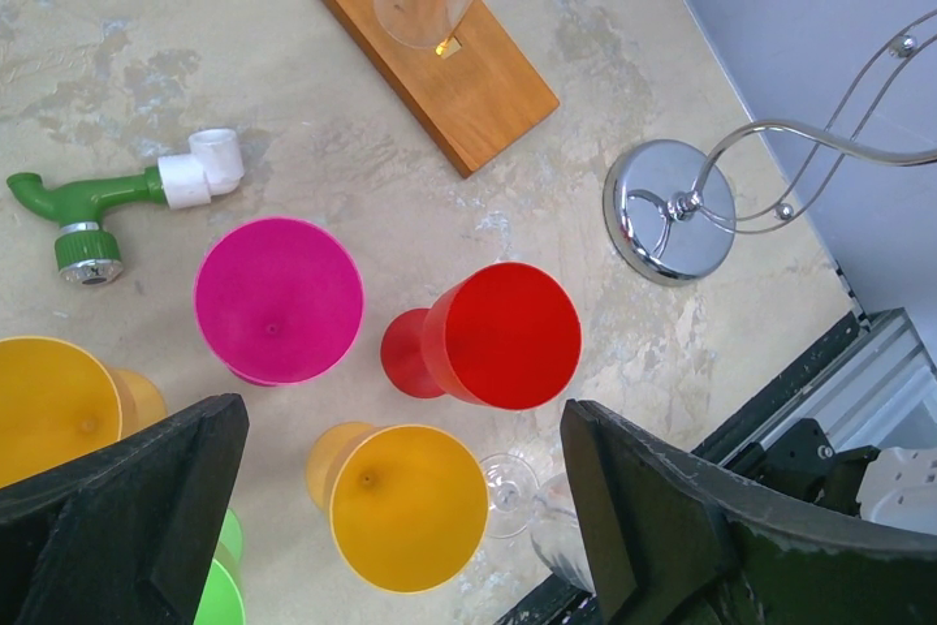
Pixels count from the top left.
### When the pink cup @ (279,298) is moved to the yellow cup @ (22,406), does it go right or left in the photo?
left

### Locate the red cup @ (486,348) first; is the pink cup @ (279,298) on its left or right side in the image?
left

### On the screen, to get to the yellow cup @ (22,406), which vertical direction does the pink cup @ (279,298) need to take?
down

